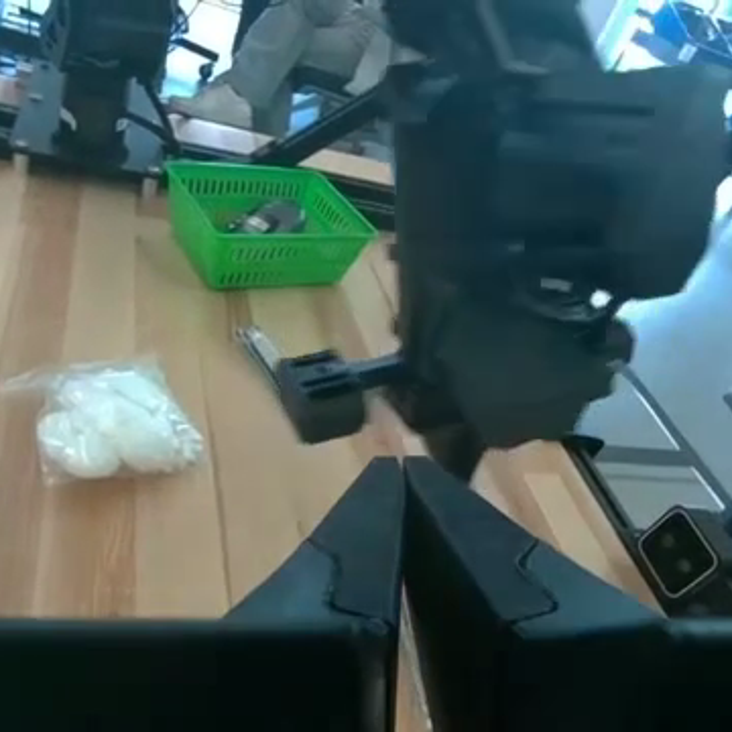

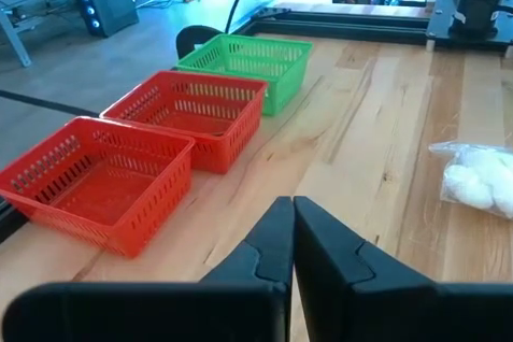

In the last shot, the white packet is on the right.
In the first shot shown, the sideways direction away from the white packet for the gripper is right.
